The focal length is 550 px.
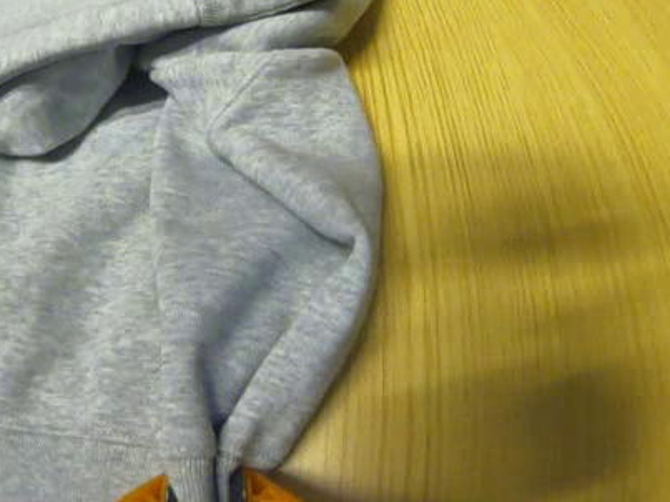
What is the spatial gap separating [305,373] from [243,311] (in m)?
0.03

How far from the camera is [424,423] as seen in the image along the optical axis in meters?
0.16

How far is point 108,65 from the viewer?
0.20 meters

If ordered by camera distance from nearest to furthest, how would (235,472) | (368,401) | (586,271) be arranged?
(235,472) → (368,401) → (586,271)

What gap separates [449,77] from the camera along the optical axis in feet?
0.78

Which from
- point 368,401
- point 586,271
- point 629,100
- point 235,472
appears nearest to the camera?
point 235,472

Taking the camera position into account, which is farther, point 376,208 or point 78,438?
point 376,208

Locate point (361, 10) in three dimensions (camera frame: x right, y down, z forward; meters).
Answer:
(0.018, -0.125, 0.225)

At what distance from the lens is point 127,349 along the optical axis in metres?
0.17

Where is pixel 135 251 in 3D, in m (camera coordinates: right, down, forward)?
(-0.074, 0.000, 0.187)

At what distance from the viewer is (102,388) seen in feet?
0.53

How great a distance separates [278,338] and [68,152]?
133 millimetres

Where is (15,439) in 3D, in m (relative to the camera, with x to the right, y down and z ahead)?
(-0.105, 0.075, 0.147)

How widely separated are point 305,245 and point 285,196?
0.02 meters

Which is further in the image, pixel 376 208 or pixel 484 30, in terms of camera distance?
pixel 484 30

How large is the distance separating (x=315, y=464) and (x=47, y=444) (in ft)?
0.29

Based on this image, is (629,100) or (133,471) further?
(629,100)

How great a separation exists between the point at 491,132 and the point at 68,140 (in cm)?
18.6

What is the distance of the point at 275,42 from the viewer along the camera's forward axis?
0.653 feet

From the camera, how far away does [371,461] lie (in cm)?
15.7

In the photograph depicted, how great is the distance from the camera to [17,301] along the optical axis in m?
0.17

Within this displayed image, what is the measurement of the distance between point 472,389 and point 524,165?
10.7 cm

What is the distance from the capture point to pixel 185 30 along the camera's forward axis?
0.19m
